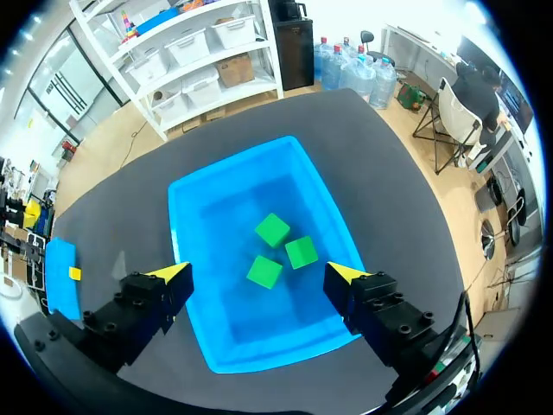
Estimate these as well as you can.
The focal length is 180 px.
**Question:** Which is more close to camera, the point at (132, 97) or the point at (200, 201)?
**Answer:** That would be the point at (200, 201).

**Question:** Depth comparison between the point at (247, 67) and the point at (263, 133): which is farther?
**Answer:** I think the point at (247, 67).

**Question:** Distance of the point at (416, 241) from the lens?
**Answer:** Maybe 19.4 cm.

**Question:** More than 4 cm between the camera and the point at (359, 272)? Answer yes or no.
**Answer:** Yes.

